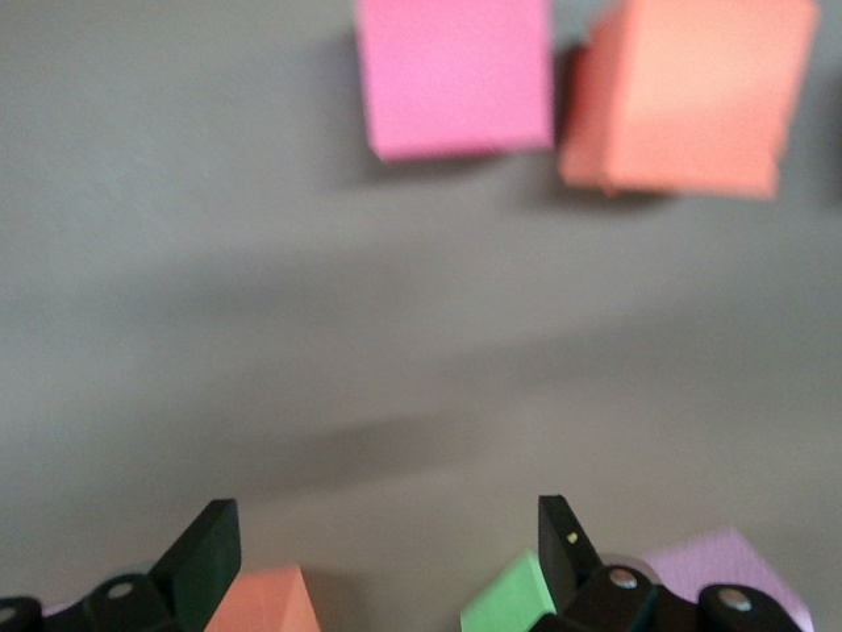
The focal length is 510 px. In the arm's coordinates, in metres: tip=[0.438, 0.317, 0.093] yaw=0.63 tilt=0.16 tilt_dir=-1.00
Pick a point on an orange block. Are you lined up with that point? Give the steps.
Orange block: pixel (688, 84)
Spot straight below the gripper: (402, 384)
Gap right in the picture: about 0.100 m
Gap up in the picture: about 0.130 m
Picture right, in the arm's axes = (cos(yaw), sin(yaw)) = (cos(0.63), sin(0.63)) = (0.808, 0.589)
Picture up, in the arm's axes = (-sin(yaw), cos(yaw)) = (-0.589, 0.808)
Move = gap right * picture right + gap up * picture up = 0.100 * (0.808, 0.589) + 0.130 * (-0.589, 0.808) = (0.004, 0.164) m
New position = tip + move = (0.438, 0.317) + (0.004, 0.164) = (0.442, 0.481) m
Length of the move = sqrt(0.004^2 + 0.164^2) = 0.164 m
Lined up (within 0.02 m)? 0.164 >= 0.02, so no
